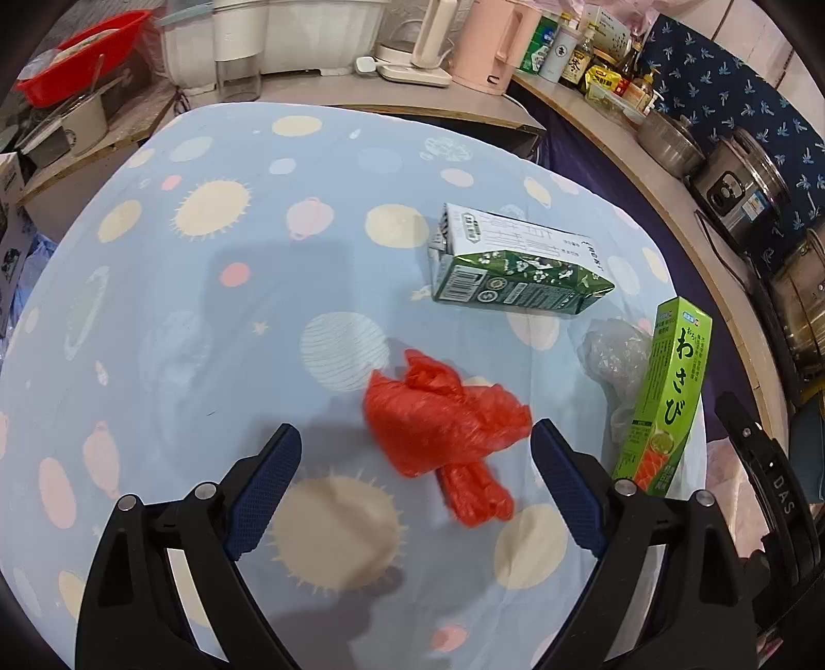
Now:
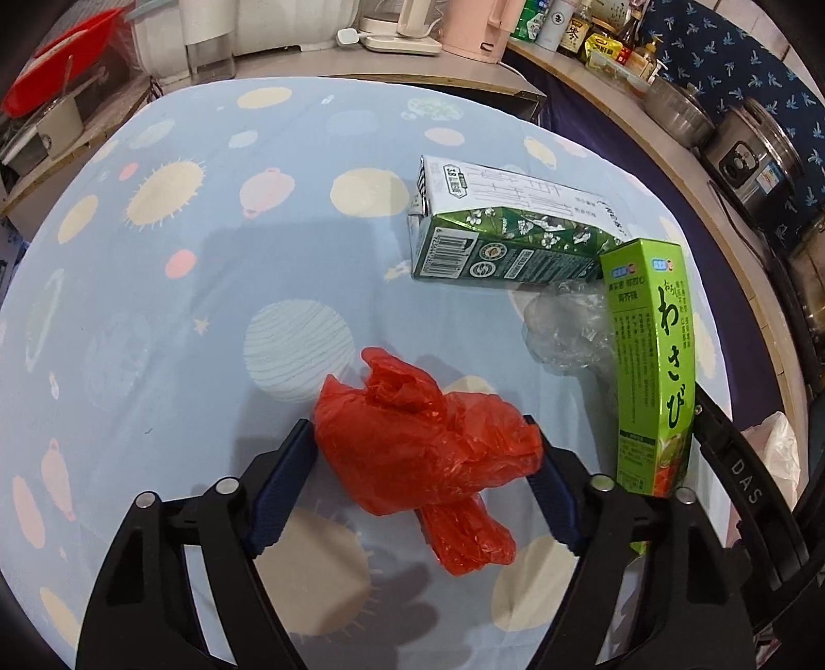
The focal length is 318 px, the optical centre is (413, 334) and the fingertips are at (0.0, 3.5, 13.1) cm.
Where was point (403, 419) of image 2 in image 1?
[437, 399]
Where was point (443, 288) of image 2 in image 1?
[457, 309]
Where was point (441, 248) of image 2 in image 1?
[458, 280]
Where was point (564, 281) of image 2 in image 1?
[551, 306]
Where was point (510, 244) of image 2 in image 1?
[510, 278]
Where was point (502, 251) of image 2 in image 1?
[503, 283]
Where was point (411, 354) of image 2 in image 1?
[437, 357]
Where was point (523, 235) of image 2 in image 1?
[520, 272]
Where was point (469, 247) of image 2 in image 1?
[479, 279]
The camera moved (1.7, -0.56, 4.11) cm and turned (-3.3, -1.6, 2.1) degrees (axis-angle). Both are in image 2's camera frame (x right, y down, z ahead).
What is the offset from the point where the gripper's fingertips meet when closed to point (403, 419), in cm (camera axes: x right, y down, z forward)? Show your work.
Match in image 1: (437, 399)
Lens distortion: small
Corrected for the turn = (437, 399) rotated by (3.3, 1.6, -2.1) degrees = (448, 379)
Shift in x = 448 - 403 = 45 px
Pixels from centre = 448 - 413 = 35 px
Depth = (focal length × move right - pixels from centre × move ahead) / shift = (318 × 1.7 - 35 × 4.11) / 45 = (540.6 - 143.85) / 45 = 396.75 / 45 = 8.8 cm
Right of the camera = (x - centre x) × depth / focal length = (403 - 413) × 8.8 / 318 = -0.3 cm
Down from the camera = (y - centre y) × depth / focal length = (419 - 334) × 8.8 / 318 = 2.4 cm
Offset = (right, down, depth) - fingertips = (-0.3, 2.4, 8.8) - (0.0, 3.5, 13.1) = (-0.3, -1.1, -4.3) cm
Between the fingers? no
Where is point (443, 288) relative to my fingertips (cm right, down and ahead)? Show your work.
Match in image 1: (457, 309)
Lens distortion: small
Corrected for the turn = (457, 309) rotated by (3.3, 1.6, -2.1) degrees = (465, 289)
Shift in x = 465 - 443 = 22 px
Pixels from centre = 465 - 413 = 52 px
Depth = (focal length × move right - pixels from centre × move ahead) / shift = (318 × 1.7 - 52 × 4.11) / 22 = (540.6 - 213.72) / 22 = 326.88 / 22 = 14.9 cm
Right of the camera = (x - centre x) × depth / focal length = (443 - 413) × 14.9 / 318 = 1.4 cm
Down from the camera = (y - centre y) × depth / focal length = (288 - 334) × 14.9 / 318 = -2.2 cm
Offset = (right, down, depth) - fingertips = (1.4, -2.2, 14.9) - (0.0, 3.5, 13.1) = (1.4, -5.7, 1.8) cm
Between the fingers? no
